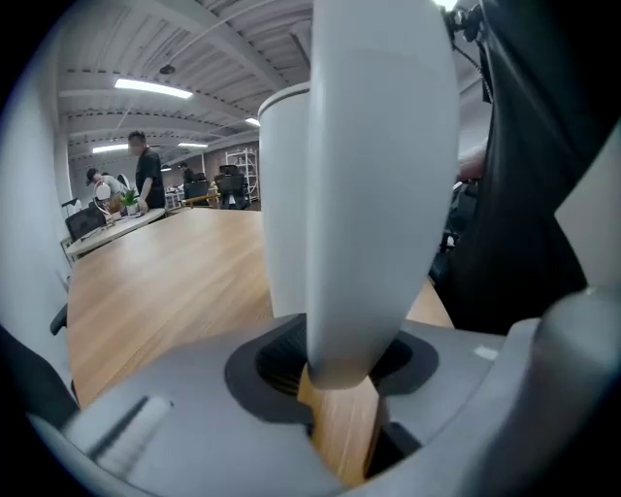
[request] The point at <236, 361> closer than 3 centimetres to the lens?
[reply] no
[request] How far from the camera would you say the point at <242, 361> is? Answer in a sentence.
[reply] It's roughly 5 centimetres from the lens.
